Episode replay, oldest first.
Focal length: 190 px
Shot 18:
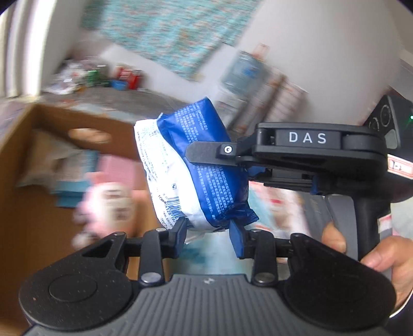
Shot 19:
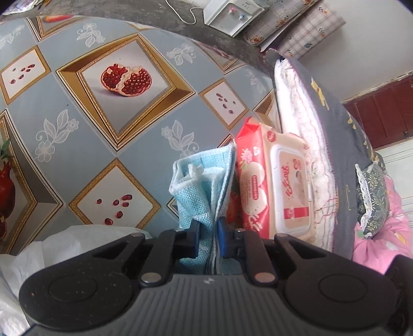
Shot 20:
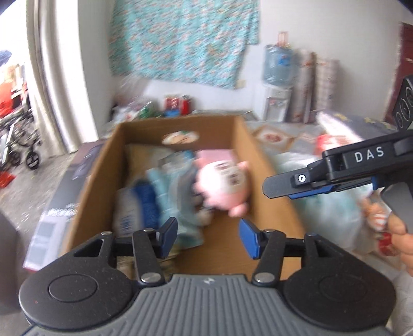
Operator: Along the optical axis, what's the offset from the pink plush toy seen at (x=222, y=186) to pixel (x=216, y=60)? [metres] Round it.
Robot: ~1.25 m
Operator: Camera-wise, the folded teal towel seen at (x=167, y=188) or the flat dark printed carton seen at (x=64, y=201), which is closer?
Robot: the folded teal towel
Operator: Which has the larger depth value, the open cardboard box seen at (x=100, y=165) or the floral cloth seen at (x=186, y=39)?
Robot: the floral cloth
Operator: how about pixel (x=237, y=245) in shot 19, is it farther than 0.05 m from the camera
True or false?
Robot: true
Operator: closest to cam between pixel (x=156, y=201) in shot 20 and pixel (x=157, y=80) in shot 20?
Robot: pixel (x=156, y=201) in shot 20
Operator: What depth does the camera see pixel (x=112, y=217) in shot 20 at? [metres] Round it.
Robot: ~0.31 m
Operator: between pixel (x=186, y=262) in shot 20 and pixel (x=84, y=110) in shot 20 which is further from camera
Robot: pixel (x=84, y=110) in shot 20
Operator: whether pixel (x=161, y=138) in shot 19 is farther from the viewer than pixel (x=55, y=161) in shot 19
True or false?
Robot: true
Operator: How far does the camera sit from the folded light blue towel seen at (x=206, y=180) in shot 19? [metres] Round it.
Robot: ~0.15 m
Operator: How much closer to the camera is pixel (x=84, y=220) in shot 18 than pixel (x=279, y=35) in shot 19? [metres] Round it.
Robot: 0.96 m
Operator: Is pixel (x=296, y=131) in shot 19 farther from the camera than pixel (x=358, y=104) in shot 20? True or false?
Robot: false
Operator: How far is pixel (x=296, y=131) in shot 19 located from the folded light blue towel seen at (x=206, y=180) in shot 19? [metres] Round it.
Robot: ~0.23 m
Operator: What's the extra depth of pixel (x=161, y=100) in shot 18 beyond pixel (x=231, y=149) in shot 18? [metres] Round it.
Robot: ~1.62 m
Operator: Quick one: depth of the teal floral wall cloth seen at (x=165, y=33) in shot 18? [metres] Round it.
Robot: ~1.29 m
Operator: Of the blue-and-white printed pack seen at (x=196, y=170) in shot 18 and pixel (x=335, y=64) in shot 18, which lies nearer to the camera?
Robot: the blue-and-white printed pack seen at (x=196, y=170) in shot 18
